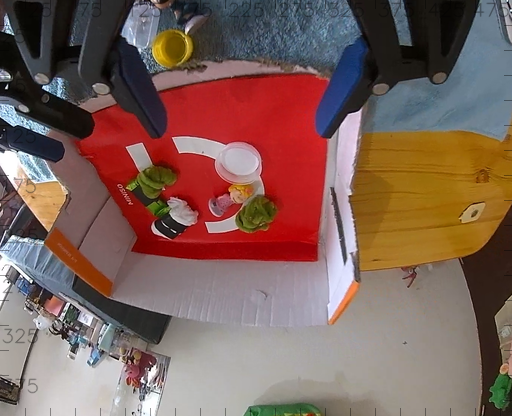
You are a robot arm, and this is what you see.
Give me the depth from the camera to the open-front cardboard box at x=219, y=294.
9.8 inches
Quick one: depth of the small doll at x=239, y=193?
8.4 inches
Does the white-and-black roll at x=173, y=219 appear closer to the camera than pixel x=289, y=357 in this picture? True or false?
True
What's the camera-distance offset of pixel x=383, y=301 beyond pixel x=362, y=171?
32.7 inches
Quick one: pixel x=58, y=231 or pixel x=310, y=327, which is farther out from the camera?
Pixel x=310, y=327
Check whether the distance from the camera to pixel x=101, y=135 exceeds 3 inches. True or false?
True
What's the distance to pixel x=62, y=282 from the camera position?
23.8 inches
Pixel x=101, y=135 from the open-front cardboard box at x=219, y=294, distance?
8.5 inches
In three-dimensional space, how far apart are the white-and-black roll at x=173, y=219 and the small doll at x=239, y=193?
3.4 inches
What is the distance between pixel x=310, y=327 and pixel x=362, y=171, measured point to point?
41.8 inches
